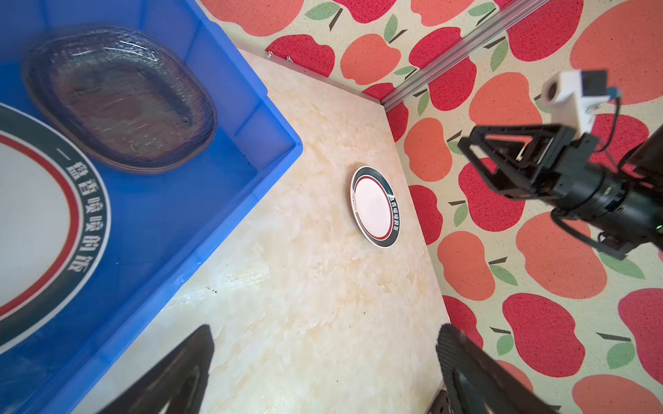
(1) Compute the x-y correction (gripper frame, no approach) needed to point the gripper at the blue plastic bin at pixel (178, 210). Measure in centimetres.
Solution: Left by 17.0 centimetres, then down by 4.1 centimetres
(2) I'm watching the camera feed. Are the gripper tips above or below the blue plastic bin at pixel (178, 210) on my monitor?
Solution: Below
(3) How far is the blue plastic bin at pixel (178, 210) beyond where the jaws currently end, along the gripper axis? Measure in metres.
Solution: 0.178 metres
